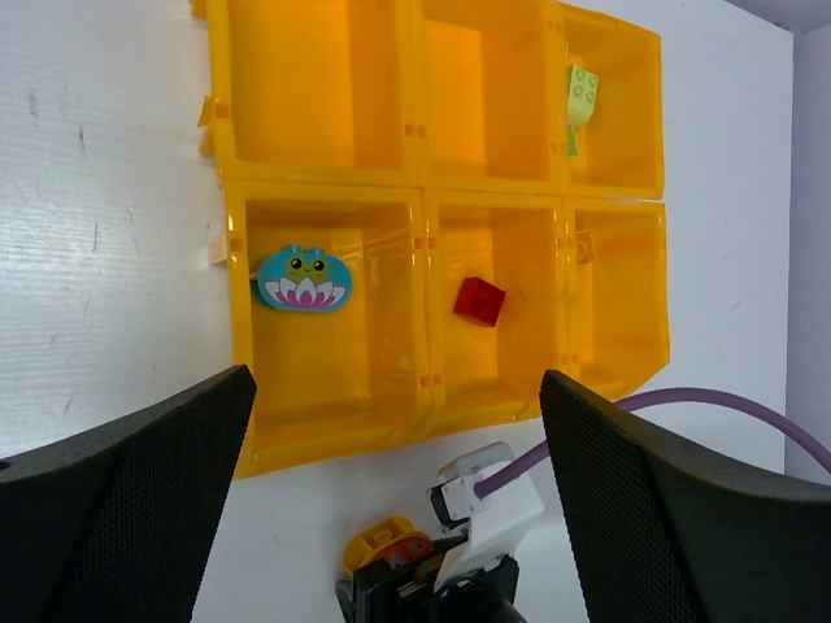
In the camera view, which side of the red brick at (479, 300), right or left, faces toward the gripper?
left
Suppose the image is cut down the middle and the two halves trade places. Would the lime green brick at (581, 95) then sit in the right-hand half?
no
